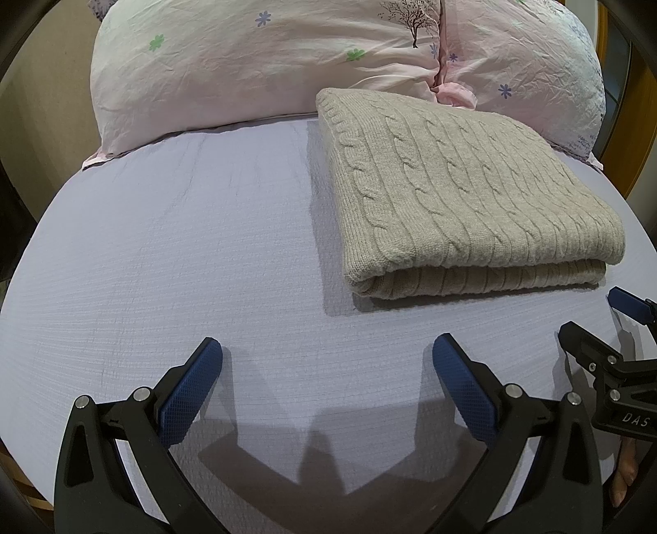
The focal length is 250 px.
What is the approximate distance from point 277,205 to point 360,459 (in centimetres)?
14.2

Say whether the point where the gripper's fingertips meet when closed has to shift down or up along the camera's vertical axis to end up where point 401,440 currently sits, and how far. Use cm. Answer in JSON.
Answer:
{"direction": "down", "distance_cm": 2.9}

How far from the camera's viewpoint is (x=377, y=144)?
124 millimetres

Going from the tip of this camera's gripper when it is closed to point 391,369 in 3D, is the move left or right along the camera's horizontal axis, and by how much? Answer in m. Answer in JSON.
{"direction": "right", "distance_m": 0.027}

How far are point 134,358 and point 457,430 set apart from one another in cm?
15.1

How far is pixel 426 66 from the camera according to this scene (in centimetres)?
22.1

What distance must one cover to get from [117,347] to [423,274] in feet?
0.52

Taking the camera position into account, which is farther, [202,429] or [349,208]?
[349,208]

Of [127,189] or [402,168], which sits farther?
[127,189]

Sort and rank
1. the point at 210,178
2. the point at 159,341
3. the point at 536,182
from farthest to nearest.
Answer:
the point at 210,178, the point at 536,182, the point at 159,341

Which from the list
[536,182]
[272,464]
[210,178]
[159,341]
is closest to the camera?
[272,464]

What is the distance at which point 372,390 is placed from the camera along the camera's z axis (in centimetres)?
9.1

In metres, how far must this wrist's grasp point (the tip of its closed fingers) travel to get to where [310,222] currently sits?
0.07

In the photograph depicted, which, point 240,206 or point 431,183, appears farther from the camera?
point 240,206

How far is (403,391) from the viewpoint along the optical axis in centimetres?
9.0

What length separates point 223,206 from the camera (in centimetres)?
15.4

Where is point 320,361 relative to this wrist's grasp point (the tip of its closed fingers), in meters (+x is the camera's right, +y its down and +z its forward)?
(-0.002, 0.001, -0.033)

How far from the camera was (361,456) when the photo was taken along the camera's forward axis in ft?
0.25

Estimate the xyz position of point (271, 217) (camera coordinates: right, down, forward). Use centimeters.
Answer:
(-3.3, -3.2, 14.6)

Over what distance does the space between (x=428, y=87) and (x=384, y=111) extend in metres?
0.18

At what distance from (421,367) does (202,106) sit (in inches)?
12.26

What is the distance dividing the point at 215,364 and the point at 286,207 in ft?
0.33

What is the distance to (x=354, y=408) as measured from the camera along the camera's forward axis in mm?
86

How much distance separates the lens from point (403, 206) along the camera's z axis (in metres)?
0.11

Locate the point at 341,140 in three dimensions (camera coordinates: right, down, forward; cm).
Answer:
(0.8, -7.4, 12.8)

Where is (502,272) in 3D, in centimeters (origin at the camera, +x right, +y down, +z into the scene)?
(9.2, 0.0, 11.0)

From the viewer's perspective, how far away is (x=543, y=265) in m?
0.11
